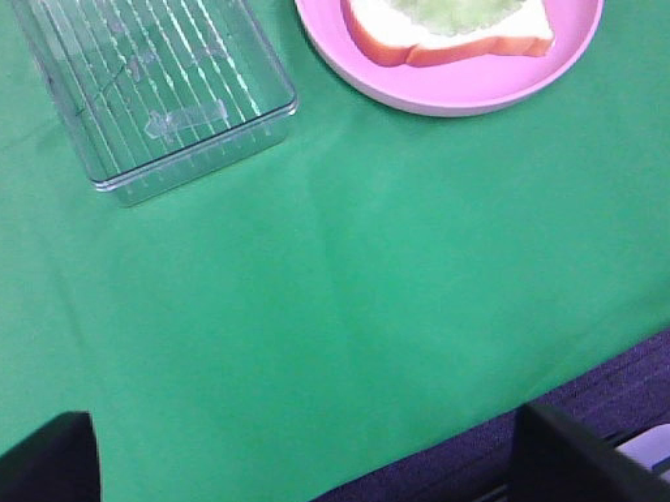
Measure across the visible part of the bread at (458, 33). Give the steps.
True span ≈ 13.4 cm
Edges: (349, 33), (553, 33)
Apparent span = 553 − 349 = 204 px
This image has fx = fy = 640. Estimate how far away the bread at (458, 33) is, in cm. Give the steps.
Distance from the camera = focal length × true span / apparent span = 640 × 13.4 / 204 = 42.0 cm
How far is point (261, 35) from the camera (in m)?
0.394
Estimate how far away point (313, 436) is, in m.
0.380
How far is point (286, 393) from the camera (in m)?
0.387
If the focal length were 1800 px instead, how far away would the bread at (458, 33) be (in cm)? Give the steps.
Distance from the camera = focal length × true span / apparent span = 1800 × 13.4 / 204 = 118.2 cm
